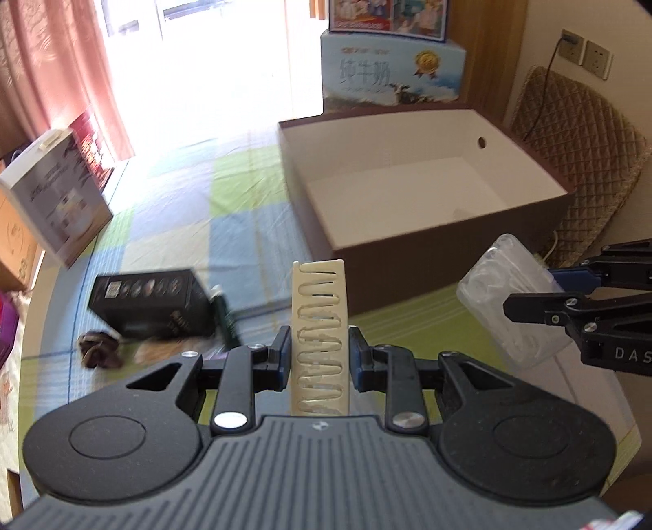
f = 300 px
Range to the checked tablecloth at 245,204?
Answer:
Maybe 45.2 cm.
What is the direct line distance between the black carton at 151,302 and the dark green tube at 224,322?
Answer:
I'd say 8.6 cm.
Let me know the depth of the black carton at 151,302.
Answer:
Looks like 25.4 cm.
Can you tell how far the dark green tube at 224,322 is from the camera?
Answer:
Looks like 31.3 cm.
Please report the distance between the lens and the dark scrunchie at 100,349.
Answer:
The dark scrunchie at 100,349 sits about 25.8 cm away.
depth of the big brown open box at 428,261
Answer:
Approximately 28.6 cm.
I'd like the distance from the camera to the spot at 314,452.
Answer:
Approximately 5.1 cm.
